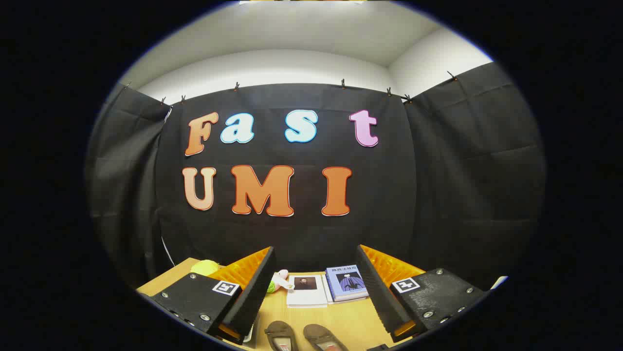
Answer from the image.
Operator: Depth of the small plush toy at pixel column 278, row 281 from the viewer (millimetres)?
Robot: Maybe 516 millimetres.
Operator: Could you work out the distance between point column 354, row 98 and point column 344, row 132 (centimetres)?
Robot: approx 32.6 centimetres
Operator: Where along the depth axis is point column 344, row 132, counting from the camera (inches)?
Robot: Around 35.0 inches.
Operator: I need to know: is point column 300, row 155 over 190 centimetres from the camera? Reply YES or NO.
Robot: NO
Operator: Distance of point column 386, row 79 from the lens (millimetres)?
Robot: Maybe 1330 millimetres.
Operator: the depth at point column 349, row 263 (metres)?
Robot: It's about 0.849 metres away.
